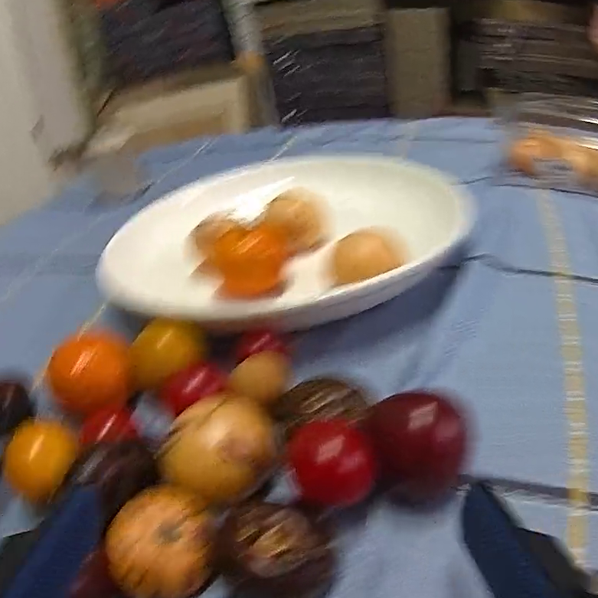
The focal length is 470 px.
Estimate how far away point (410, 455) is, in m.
0.15
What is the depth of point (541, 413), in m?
0.19
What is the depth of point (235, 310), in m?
0.22
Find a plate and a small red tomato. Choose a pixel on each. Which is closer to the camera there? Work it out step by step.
Plate: pixel (146, 267), depth ≈ 33.6 cm
Small red tomato: pixel (333, 464), depth ≈ 15.2 cm
Depths: 15.2 < 33.6
Answer: small red tomato
